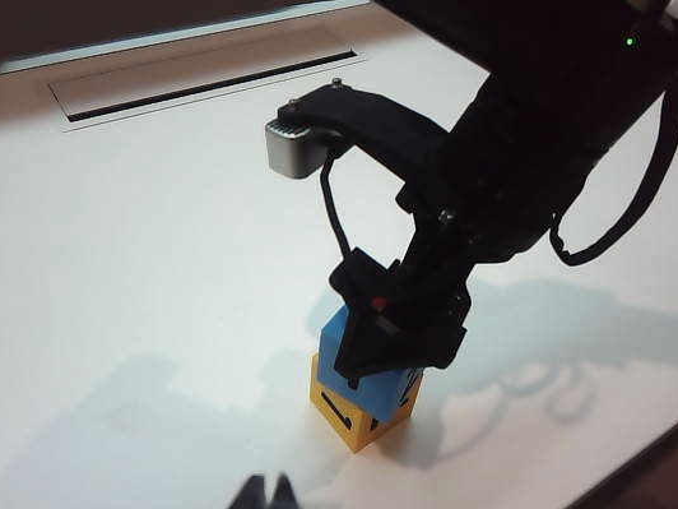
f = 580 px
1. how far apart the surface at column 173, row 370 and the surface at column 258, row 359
59 millimetres
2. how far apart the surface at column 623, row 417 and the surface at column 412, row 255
242 millimetres
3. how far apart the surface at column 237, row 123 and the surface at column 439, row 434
409 millimetres
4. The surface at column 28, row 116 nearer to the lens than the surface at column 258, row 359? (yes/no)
no
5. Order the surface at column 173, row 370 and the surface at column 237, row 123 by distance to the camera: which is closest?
the surface at column 173, row 370
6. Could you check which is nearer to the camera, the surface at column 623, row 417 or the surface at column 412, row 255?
the surface at column 412, row 255
